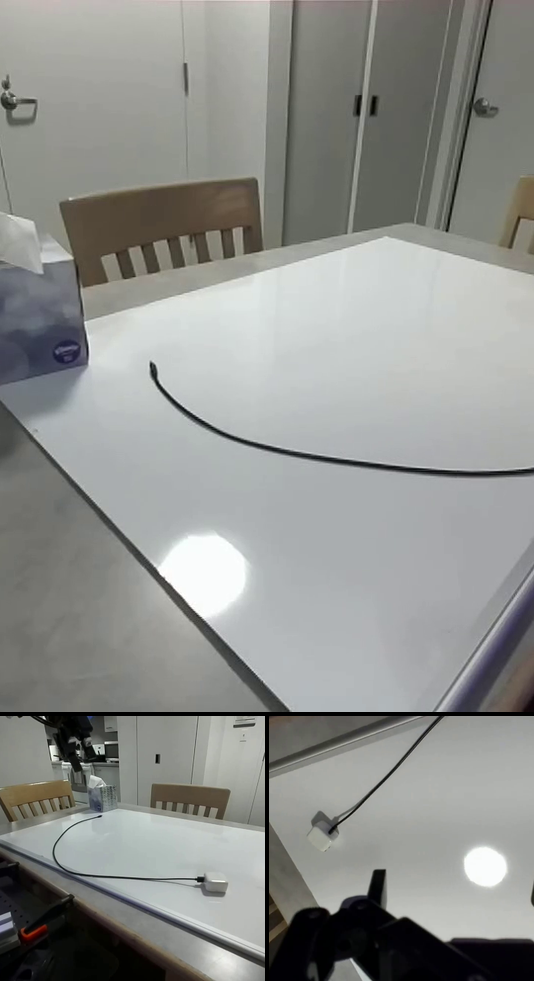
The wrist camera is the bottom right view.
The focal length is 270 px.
I'd like to know which is nearer the camera: the white block seen at x=322, y=836 or the silver rail seen at x=329, y=746.
The silver rail.

What depth does the camera see the charger seen at x=386, y=776 at? (in mm)
430 millimeters.

How much more remote from the camera is the spot at x=531, y=865 than the spot at x=479, y=739? (in mm)
58 millimeters.

I'm trying to tell which is farther from the camera, the spot at x=364, y=809 or the spot at x=446, y=740.
The spot at x=364, y=809.

what is distance of the spot at x=349, y=729 to the camera
(in mm)
427 millimeters.

How far from the camera would you say the spot at x=330, y=860 is? (in mm)
575 millimeters.

What is the distance between the camera and the spot at x=322, y=815? (in mm)
520 millimeters.

